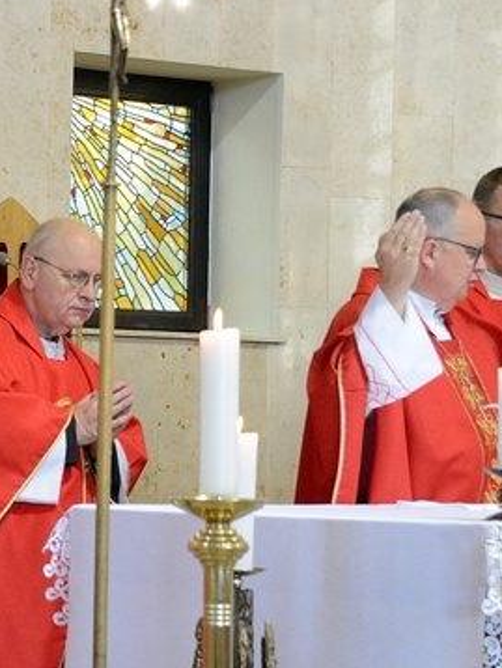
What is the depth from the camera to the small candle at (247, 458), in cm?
344.1
